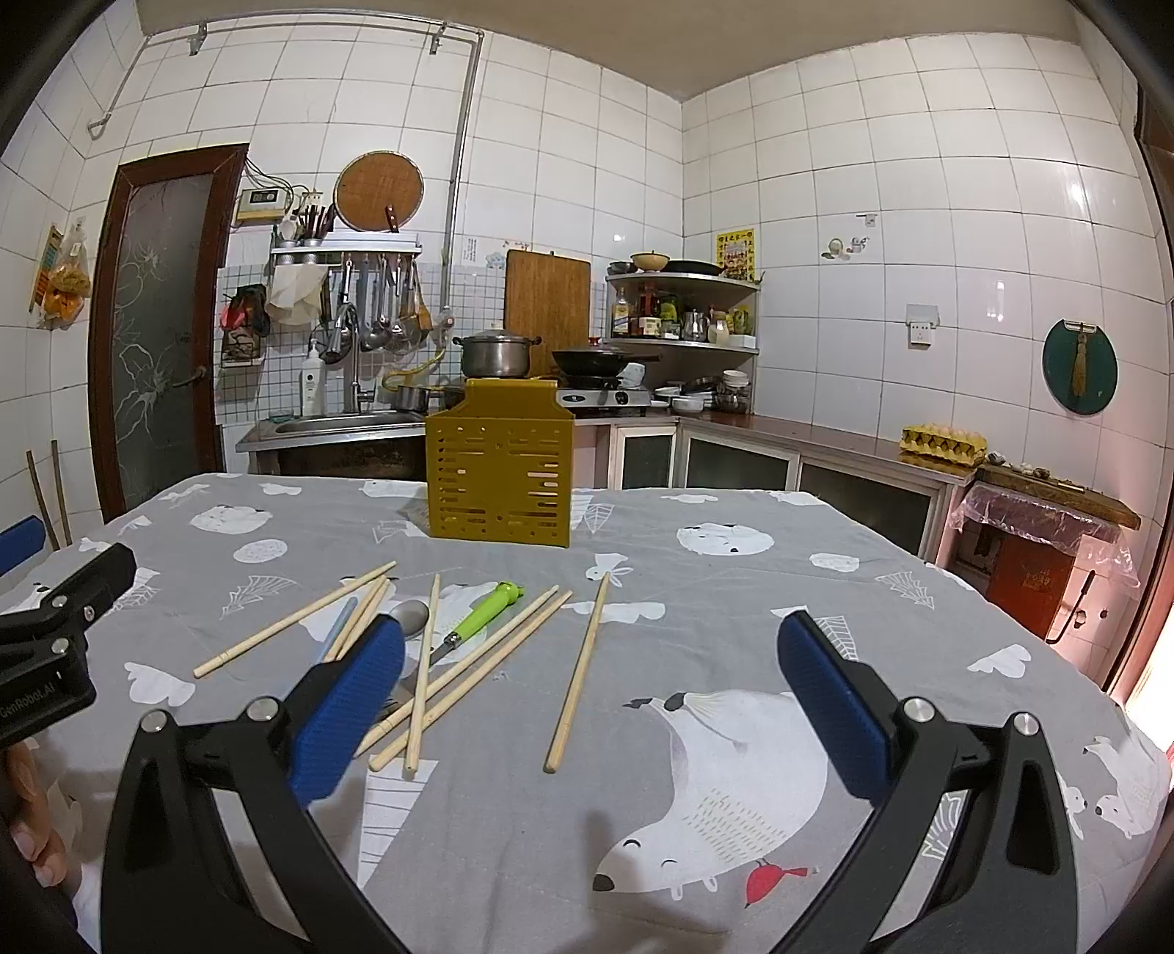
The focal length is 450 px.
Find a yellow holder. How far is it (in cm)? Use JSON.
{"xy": [500, 478], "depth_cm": 45.2}
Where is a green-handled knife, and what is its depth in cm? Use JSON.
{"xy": [481, 613], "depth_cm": 31.2}
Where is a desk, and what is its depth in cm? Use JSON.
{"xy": [734, 588], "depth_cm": 38.1}
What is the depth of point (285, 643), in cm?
24.9
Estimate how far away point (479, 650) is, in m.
0.27
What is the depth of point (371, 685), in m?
0.09
